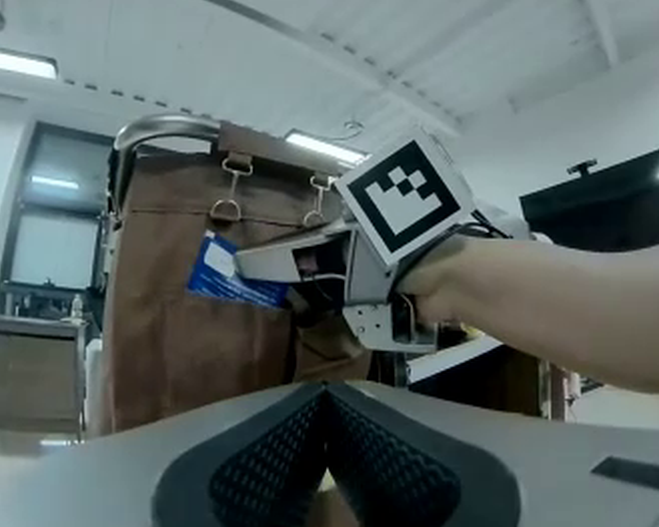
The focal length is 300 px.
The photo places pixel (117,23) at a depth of 161 centimeters.
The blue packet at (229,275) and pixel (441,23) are 286 centimeters apart.
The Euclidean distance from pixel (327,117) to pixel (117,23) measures 231 centimeters.
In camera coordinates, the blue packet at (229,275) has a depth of 27 centimeters.
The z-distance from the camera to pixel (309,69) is 244 centimeters.
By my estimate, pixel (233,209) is 30 centimeters from the camera.
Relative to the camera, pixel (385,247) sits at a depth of 18 centimeters.
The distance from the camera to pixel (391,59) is 246 centimeters.
